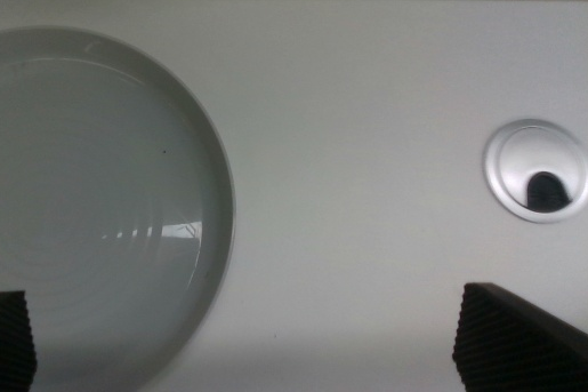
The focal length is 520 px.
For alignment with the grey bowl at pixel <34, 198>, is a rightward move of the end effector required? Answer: No.
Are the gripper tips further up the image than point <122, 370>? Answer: Yes.
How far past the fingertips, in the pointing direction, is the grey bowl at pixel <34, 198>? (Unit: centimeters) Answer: 13.8 cm.
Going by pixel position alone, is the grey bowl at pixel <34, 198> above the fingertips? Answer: Yes.
